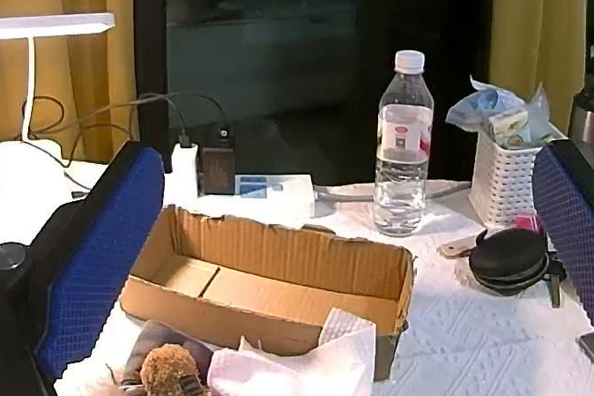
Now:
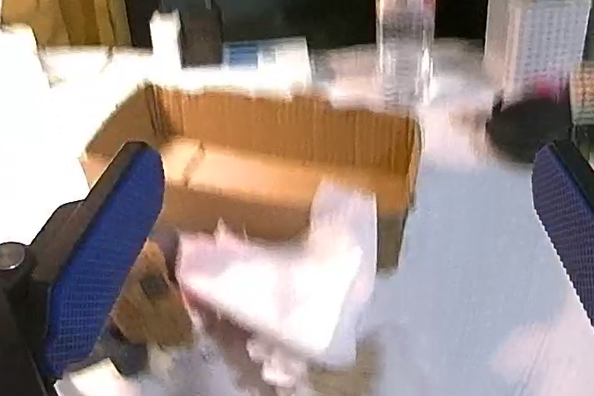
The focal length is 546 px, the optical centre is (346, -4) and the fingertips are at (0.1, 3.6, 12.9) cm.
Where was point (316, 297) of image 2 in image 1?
out of view
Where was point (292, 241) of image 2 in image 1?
[303, 357]
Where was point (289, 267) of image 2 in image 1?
[301, 377]
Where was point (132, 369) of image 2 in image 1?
out of view
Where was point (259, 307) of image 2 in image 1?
out of view
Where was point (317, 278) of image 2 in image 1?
[325, 387]
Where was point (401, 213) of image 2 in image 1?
[394, 332]
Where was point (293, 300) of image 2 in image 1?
out of view
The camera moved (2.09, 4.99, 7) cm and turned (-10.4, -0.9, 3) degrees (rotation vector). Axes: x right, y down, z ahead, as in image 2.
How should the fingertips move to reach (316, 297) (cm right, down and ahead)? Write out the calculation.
In image 1: out of view, so can't triangulate
Depth ≈ 27.2 cm
Right of the camera ≈ -1.7 cm
Down from the camera ≈ 16.9 cm
Offset = (right, down, depth) − fingertips = (-1.7, 16.9, 27.2) − (0.1, 3.6, 12.9) = (-1.8, 13.3, 14.3) cm
Between the fingers? no
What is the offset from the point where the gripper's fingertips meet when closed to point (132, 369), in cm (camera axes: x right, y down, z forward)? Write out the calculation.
In image 1: out of view, so can't triangulate
Depth ≈ 24.1 cm
Right of the camera ≈ -12.3 cm
Down from the camera ≈ 21.5 cm
Offset = (right, down, depth) − fingertips = (-12.3, 21.5, 24.1) − (0.1, 3.6, 12.9) = (-12.4, 17.9, 11.2) cm
Between the fingers? no
